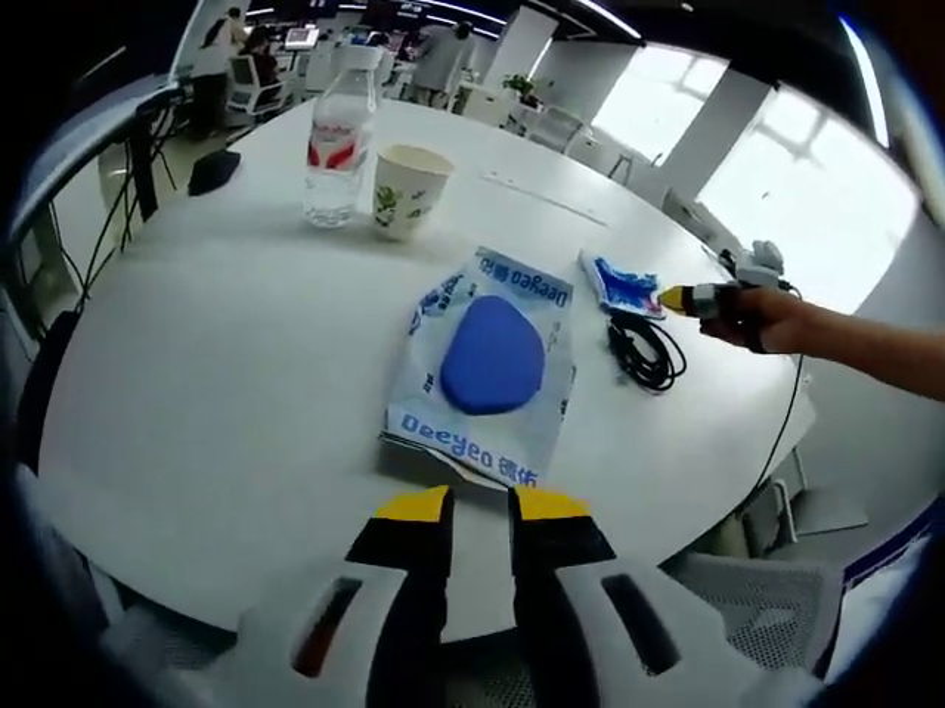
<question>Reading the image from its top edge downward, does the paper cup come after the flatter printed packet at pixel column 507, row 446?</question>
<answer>no</answer>
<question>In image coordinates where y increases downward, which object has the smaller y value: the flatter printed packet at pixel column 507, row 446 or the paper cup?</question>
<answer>the paper cup</answer>
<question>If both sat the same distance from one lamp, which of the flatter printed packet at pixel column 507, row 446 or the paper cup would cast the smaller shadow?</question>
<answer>the paper cup</answer>
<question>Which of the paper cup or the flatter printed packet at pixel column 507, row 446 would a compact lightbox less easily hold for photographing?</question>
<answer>the flatter printed packet</answer>
